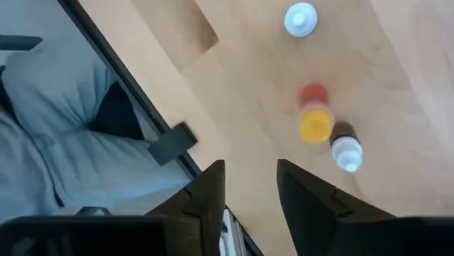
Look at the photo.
Query: Rotating the image by a full turn, which half holds the small white-capped bottle at pixel (300,20), right or left?
A. left
B. right
Result: B
Query: A card covers exactly one half of the image, right or left. Which half must it be if the yellow cap at pixel (316,127) is hidden?
A. right
B. left
Result: A
